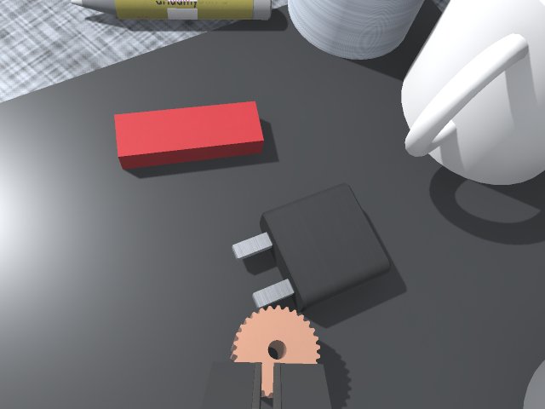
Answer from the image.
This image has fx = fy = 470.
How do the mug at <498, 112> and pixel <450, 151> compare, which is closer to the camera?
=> the mug at <498, 112>
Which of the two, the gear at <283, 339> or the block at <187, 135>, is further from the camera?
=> the block
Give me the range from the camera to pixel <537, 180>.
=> approx. 24.3 cm
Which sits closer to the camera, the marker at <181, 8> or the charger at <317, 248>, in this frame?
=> the charger
